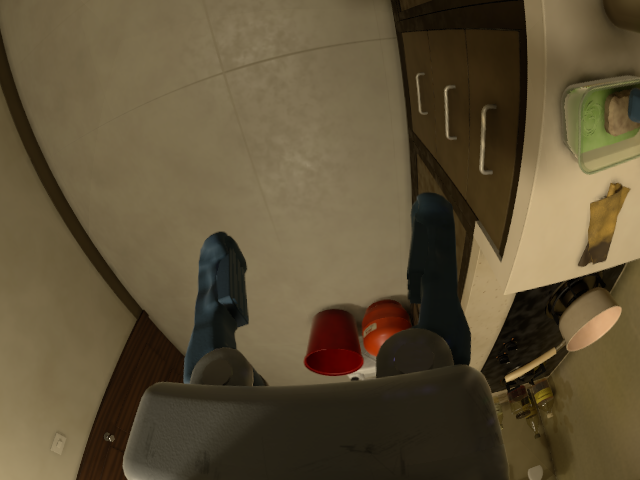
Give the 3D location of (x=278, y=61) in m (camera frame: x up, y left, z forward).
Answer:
(0.661, 0.154, 0.947)

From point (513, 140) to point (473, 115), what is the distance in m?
0.149

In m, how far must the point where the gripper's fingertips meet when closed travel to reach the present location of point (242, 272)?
0.038

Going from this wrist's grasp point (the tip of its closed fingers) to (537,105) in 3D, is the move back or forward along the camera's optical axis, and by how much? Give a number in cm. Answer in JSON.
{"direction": "forward", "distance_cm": 13.8}

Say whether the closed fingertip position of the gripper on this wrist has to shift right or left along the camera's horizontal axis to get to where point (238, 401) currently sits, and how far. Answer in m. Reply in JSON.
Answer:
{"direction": "left", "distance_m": 0.016}

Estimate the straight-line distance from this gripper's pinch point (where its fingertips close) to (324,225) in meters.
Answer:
1.285

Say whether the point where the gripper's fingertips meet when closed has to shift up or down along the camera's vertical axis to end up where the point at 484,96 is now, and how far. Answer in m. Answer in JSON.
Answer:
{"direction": "up", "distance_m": 0.241}

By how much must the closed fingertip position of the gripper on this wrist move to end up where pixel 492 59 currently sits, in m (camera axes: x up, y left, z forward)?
(0.274, -0.264, 0.216)

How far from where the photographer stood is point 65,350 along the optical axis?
1166 mm

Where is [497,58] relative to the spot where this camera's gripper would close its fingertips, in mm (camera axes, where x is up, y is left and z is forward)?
(267, -263, 201)

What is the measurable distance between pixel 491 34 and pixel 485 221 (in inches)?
13.60

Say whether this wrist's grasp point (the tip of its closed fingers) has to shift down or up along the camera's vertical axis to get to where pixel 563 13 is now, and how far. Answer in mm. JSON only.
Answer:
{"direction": "up", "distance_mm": 245}

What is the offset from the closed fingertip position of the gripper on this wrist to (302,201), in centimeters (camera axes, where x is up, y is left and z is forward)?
(17.1, 8.1, 120.4)

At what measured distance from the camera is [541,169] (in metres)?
0.297

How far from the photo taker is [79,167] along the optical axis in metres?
1.201

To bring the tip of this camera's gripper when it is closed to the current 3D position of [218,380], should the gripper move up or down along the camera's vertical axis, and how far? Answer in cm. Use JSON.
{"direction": "down", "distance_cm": 3.9}

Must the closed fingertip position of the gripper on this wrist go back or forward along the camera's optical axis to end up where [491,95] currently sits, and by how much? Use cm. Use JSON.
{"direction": "forward", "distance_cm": 25.8}

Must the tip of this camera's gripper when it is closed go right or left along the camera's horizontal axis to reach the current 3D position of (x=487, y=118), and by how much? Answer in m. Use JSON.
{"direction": "right", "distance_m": 0.285}

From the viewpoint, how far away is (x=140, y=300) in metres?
1.865
